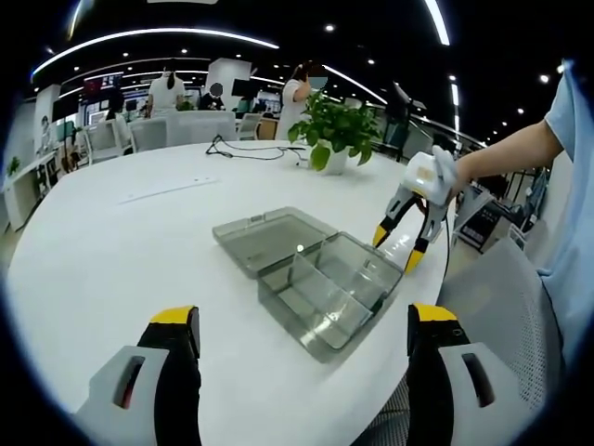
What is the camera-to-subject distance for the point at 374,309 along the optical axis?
183mm

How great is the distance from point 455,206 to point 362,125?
0.684 metres

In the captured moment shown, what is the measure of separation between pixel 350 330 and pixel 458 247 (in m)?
2.750

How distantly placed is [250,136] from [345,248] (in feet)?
9.598

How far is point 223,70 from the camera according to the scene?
3682 millimetres

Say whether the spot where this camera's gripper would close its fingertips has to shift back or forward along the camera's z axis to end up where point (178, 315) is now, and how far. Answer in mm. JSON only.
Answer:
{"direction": "back", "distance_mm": 37}

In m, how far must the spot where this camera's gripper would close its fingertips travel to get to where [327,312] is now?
0.117

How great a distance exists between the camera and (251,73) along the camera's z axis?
4.178 m

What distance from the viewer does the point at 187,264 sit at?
23.5 cm

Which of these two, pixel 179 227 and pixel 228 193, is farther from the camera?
pixel 228 193

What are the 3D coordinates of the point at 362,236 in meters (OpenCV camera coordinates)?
(0.123, 0.030, 0.384)

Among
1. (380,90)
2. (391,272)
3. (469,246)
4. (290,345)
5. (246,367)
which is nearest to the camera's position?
(246,367)

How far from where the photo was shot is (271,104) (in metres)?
4.674

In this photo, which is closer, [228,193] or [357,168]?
[228,193]

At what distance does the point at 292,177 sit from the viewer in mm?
622

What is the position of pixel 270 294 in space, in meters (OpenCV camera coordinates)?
(-0.031, 0.071, 0.181)

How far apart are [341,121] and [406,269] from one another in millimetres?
528

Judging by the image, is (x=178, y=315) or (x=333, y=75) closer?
(x=178, y=315)

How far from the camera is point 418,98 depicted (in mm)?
3680

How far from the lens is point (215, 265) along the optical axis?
249mm

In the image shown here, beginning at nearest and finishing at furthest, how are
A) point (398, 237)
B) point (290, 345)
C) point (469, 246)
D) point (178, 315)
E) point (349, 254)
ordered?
1. point (178, 315)
2. point (290, 345)
3. point (349, 254)
4. point (398, 237)
5. point (469, 246)

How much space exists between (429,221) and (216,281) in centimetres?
31.9

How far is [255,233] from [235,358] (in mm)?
180

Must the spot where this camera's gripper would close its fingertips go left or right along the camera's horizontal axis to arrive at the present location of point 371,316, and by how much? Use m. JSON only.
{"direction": "right", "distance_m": 0.065}

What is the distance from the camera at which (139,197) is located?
351 mm

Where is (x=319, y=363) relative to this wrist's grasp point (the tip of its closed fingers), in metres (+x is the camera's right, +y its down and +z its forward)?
(0.014, 0.084, 0.043)

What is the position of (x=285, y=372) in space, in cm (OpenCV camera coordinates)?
(-1.6, 14.3, 14.6)
